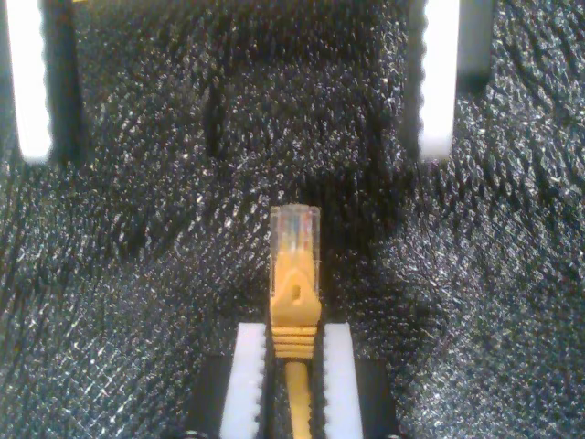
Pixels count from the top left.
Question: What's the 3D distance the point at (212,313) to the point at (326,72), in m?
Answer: 0.180 m

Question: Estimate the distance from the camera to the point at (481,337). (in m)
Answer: 0.347 m

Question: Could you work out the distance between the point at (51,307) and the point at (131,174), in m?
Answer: 0.108 m

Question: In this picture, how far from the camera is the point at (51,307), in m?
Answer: 0.390 m

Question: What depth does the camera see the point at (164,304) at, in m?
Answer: 0.377 m

